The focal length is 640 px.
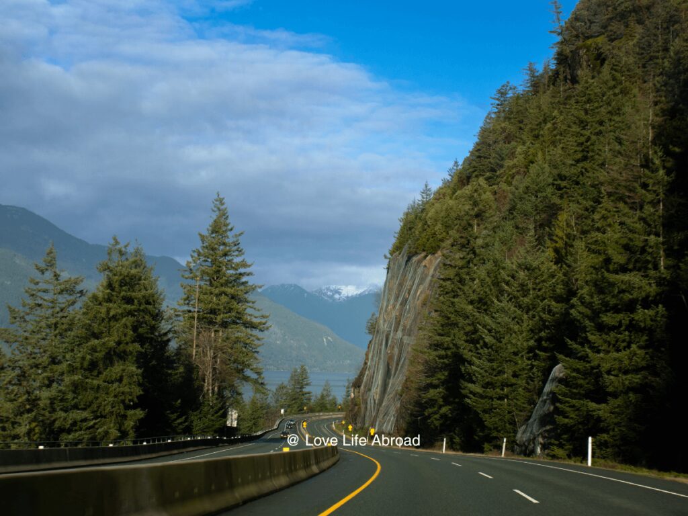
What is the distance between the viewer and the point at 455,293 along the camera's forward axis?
57.1m

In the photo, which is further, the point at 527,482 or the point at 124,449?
the point at 124,449

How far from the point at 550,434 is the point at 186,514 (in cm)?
2978

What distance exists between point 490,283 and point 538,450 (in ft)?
62.7

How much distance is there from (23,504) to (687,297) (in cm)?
2613

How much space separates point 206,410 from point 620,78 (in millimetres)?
56064

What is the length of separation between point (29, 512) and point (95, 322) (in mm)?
48961

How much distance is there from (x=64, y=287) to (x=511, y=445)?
43.4m

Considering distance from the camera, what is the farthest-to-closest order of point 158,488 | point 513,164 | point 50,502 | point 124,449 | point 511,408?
point 513,164
point 511,408
point 124,449
point 158,488
point 50,502

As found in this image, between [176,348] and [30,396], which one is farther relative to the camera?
[176,348]

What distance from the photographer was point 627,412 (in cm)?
2558

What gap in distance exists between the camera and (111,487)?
685cm

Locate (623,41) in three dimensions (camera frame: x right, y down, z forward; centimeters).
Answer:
(3399, -2630, 7788)

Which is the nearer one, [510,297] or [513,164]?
[510,297]

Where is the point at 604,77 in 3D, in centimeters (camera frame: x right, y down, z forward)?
(2733, -1894, 6712)

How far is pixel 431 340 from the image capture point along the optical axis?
58.6 m

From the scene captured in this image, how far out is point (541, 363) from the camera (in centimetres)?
4209

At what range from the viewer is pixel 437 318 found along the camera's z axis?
2232 inches

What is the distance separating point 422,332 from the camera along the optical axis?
220 feet

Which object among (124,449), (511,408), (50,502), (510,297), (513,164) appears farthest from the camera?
(513,164)

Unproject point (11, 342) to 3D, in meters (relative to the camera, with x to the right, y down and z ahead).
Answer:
(-30.12, 7.64, 57.97)

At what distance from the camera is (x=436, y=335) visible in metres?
55.9

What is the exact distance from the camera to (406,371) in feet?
228
